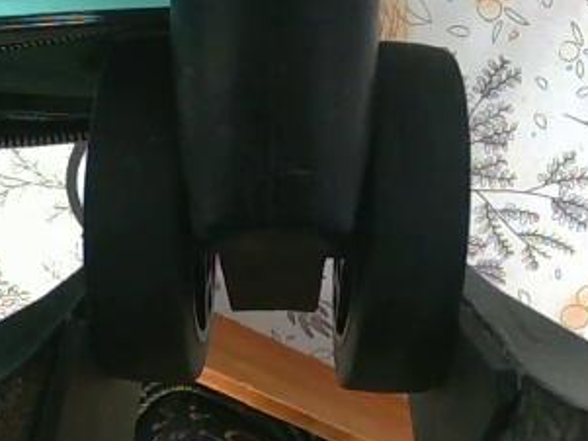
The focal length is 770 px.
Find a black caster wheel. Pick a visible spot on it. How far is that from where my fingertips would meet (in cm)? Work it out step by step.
Where the fingertips would meet: at (275, 245), depth: about 14.9 cm
Black caster wheel: at (399, 276), depth: about 9.8 cm
Ahead = object depth - fingertip depth = 9.8 - 14.9 = -5.1 cm
Right of the fingertips: about 1.6 cm
Down from the fingertips: about -0.2 cm
Total distance = sqrt(ahead^2 + right^2 + down^2) = sqrt((-5.1)^2 + 1.6^2 + (-0.2)^2) = 5.3 cm
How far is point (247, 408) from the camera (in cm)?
28.3
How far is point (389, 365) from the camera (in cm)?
10.4
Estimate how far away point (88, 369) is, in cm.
9.5
